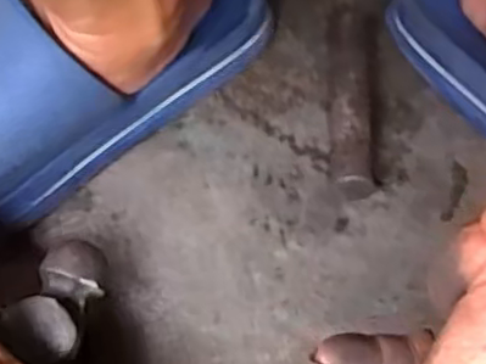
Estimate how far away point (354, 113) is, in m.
0.48
